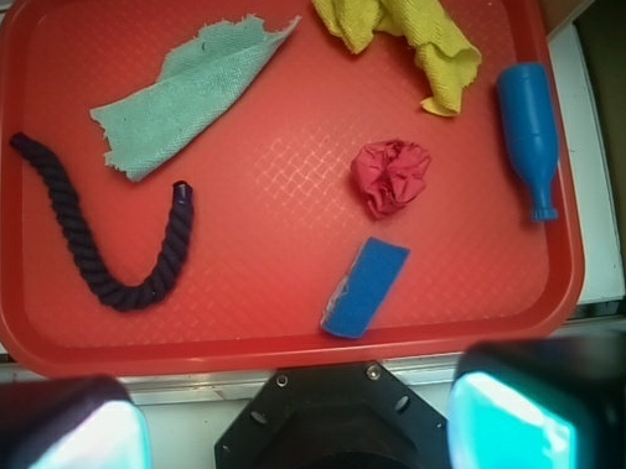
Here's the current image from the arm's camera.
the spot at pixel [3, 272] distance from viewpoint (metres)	0.264
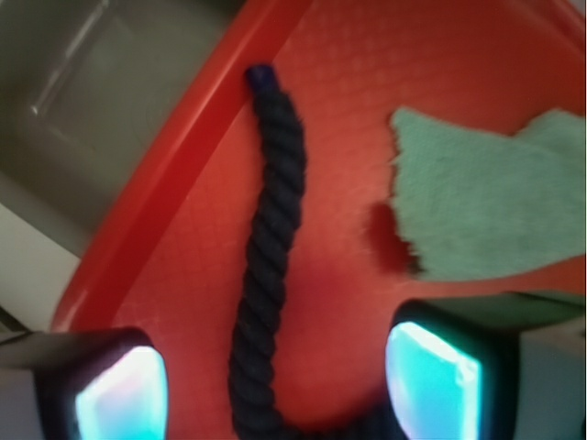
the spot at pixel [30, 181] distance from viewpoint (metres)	0.137
